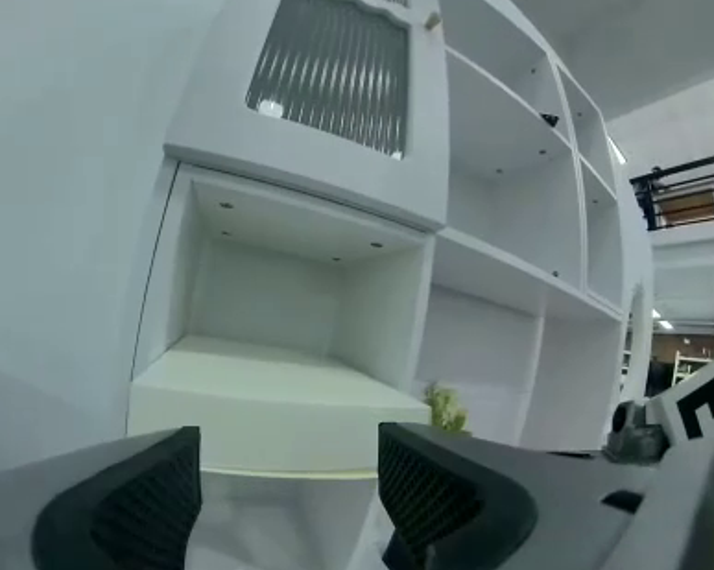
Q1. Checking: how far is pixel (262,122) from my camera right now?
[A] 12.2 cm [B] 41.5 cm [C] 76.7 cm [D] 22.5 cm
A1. D

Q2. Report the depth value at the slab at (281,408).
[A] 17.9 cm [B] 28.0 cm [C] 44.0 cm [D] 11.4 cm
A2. A

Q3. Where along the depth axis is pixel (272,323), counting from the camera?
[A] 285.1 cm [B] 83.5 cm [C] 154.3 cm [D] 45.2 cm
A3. D

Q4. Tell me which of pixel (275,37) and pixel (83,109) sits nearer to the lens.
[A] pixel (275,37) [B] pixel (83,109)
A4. A

